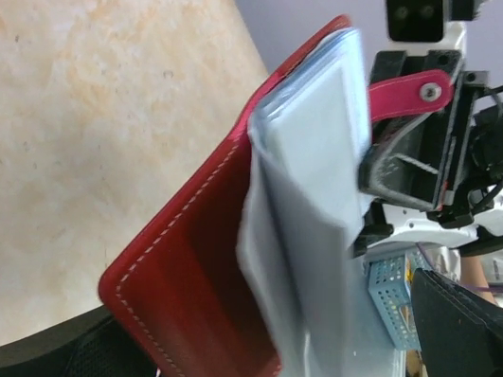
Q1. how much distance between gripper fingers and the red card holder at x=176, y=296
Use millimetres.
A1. It measures 54 mm.

